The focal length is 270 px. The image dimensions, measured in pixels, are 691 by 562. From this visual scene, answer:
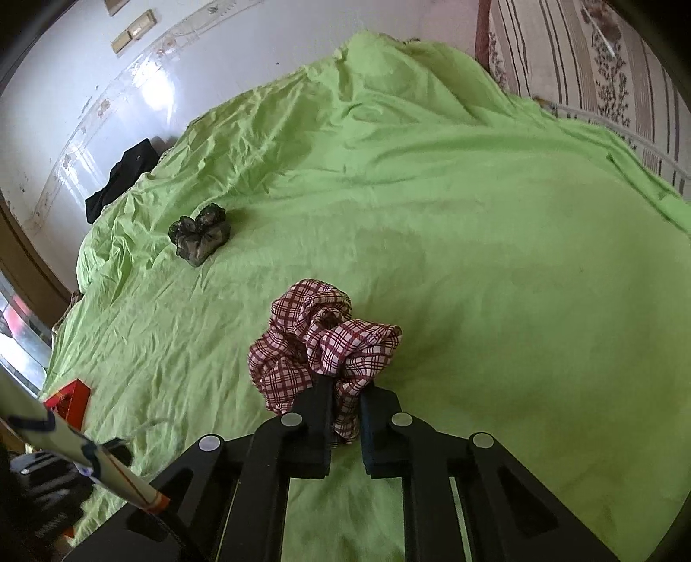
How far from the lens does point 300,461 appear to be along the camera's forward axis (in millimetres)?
65

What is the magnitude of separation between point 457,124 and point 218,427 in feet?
1.199

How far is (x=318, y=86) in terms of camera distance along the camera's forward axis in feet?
1.085

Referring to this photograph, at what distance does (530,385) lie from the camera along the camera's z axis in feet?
0.312

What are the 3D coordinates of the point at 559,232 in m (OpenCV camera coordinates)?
(0.149, -0.045, 0.132)

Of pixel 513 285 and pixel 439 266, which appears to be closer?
pixel 513 285

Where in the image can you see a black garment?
(123, 177)

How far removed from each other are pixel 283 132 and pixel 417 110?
8.17 inches

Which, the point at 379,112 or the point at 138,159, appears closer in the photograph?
the point at 379,112

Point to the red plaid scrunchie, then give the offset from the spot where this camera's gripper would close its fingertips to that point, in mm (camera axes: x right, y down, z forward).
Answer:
[322,342], offset (-9, -18, -20)

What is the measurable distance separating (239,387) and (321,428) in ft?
0.378

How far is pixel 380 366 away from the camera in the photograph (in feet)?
0.320

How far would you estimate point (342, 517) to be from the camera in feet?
0.299

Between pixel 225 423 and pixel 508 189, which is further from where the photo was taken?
pixel 508 189

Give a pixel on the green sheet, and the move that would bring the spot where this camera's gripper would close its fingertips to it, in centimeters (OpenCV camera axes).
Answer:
(497, 260), offset (9.8, -6.1, 1.8)

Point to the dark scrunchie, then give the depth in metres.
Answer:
[200, 234], 0.324 metres

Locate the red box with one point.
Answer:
(71,398)

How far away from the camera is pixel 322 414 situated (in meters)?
0.083

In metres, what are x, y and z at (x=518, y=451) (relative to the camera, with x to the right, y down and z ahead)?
(0.076, 0.065, 0.080)

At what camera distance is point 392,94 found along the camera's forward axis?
0.861 ft

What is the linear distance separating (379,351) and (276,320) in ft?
0.199

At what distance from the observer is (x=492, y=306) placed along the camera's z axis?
0.426ft
